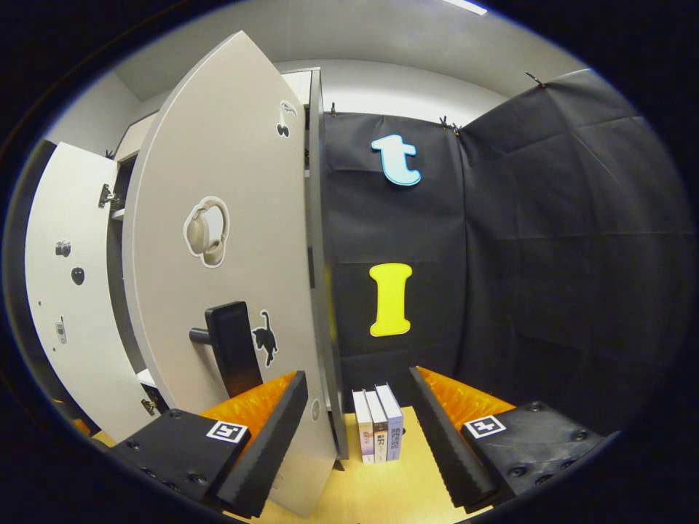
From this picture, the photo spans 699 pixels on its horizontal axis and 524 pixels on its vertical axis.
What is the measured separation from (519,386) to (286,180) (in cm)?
98.2

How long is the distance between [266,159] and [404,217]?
696 mm

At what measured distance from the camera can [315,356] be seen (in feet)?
1.003

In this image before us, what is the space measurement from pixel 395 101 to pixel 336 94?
0.312m

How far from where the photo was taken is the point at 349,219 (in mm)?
786

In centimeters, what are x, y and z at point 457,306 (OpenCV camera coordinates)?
(46.1, 21.1, 89.7)

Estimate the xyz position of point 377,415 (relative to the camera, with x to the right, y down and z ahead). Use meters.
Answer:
(0.062, 0.380, 0.402)

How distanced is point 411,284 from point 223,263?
766 mm

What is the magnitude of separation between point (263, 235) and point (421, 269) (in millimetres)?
740

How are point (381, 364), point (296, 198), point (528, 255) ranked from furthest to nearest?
point (381, 364) > point (528, 255) > point (296, 198)

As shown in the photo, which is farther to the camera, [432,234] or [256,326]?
[432,234]

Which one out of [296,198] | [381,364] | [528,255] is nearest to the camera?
[296,198]

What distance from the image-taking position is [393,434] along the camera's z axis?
376 mm

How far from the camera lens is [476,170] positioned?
824 millimetres

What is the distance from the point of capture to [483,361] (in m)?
0.762

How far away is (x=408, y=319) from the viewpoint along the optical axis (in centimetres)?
83.2

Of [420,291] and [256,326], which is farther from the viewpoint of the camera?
[420,291]

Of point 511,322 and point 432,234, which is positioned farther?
point 432,234

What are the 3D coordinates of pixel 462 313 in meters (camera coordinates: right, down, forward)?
(0.493, 0.251, 0.902)

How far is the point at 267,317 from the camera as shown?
0.202 m

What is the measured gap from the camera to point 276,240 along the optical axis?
9.21 inches

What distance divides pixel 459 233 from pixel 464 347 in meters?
0.568

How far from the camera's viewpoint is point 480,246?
0.838 meters
